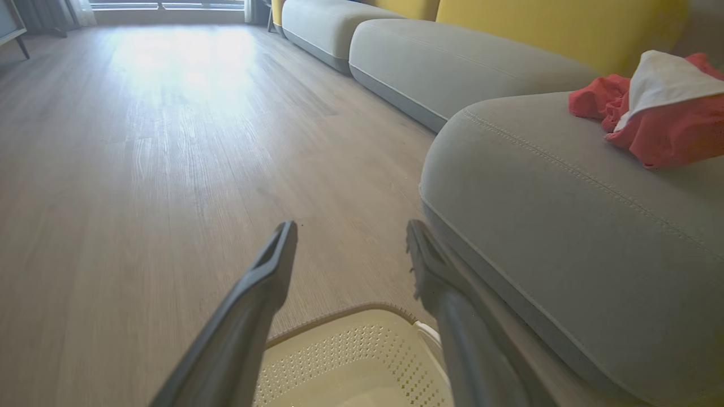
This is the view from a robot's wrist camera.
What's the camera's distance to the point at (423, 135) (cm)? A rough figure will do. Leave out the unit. 118
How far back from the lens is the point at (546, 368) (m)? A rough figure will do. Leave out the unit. 0.49
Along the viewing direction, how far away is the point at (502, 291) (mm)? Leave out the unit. 548
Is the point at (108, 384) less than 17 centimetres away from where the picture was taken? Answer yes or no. no
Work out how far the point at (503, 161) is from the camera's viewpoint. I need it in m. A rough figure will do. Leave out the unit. 0.47
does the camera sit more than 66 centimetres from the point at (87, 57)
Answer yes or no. yes
